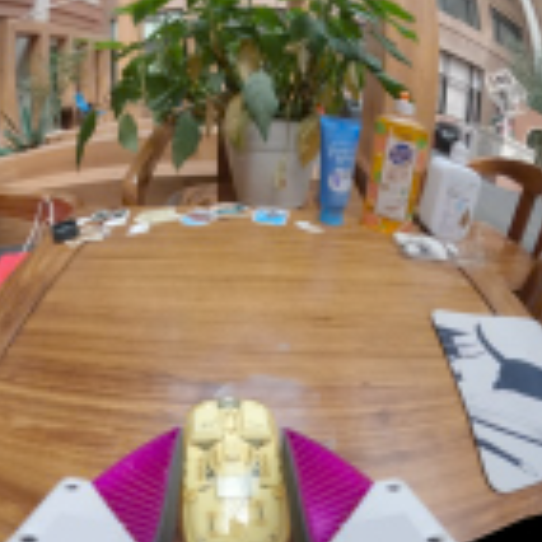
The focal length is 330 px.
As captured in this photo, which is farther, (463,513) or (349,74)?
(349,74)

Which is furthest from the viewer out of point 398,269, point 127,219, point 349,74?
point 349,74

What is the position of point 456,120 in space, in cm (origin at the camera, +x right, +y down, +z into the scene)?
(467.9, -385.4, 665.6)

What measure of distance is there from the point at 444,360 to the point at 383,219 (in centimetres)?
26.6

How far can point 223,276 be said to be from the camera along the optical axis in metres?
0.349

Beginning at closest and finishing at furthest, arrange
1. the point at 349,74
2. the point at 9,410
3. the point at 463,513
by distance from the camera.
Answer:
the point at 463,513 < the point at 9,410 < the point at 349,74

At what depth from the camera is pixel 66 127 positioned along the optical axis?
4923mm

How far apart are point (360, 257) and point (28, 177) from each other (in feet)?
7.234

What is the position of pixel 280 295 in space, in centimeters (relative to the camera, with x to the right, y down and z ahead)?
(1.0, 2.4, 32.8)

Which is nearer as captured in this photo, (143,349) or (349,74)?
(143,349)

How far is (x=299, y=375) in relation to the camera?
9.48 inches

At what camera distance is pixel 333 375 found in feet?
0.798

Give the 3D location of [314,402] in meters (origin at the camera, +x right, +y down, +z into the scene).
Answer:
(0.033, 0.091, 0.221)

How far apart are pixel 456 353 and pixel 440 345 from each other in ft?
0.059

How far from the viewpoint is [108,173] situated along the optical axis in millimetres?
1448

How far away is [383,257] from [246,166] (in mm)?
566

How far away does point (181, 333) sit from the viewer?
0.882 ft

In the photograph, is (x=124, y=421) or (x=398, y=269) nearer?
(x=124, y=421)

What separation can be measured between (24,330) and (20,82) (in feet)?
20.277

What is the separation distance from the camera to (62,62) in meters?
4.127

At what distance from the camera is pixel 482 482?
0.525 ft

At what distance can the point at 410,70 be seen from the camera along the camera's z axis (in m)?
1.254

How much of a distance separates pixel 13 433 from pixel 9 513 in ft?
0.212
